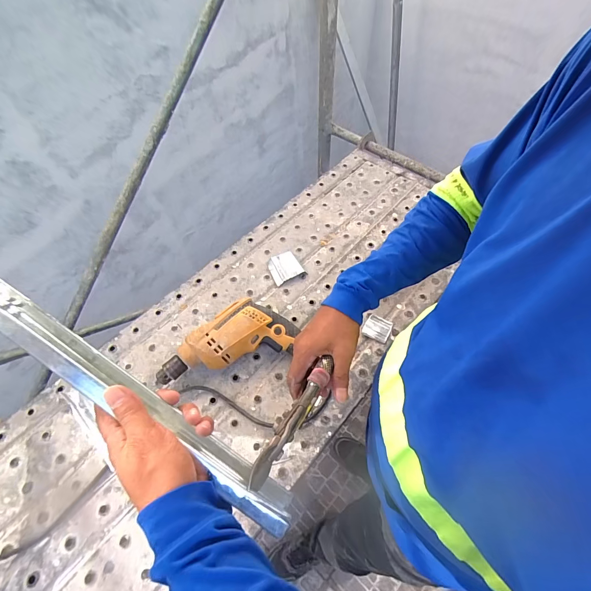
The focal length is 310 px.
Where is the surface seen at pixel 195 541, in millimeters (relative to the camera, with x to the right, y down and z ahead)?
(-70, 173, 217)

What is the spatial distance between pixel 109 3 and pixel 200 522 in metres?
0.753

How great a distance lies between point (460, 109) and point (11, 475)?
1.460 metres

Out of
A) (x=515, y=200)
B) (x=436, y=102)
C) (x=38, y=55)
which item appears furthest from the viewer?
(x=436, y=102)

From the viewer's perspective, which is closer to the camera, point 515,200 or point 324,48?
point 515,200

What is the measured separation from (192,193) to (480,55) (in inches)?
37.53

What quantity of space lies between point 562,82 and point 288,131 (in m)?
0.941

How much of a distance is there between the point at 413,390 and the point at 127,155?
0.726 metres

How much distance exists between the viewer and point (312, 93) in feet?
3.410

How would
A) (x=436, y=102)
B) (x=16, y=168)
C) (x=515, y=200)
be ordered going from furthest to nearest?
(x=436, y=102) > (x=16, y=168) > (x=515, y=200)

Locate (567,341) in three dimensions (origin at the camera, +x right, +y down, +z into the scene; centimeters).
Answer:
(14.9, 2.5, 17.0)

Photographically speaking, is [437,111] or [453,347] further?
[437,111]

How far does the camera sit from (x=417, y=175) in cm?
80.8

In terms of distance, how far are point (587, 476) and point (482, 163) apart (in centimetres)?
29.9

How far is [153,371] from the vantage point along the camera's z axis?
1.809ft

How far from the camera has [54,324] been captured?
33.3cm

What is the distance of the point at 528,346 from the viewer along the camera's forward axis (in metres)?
0.192

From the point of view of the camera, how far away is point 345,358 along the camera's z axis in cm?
36.5

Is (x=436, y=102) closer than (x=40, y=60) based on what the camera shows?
No

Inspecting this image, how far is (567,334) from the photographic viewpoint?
170mm

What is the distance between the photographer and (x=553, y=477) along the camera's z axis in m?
0.165

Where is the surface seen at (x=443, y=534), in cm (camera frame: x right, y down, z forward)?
(13.2, 21.4, 27.6)

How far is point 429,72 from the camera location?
1.006 metres
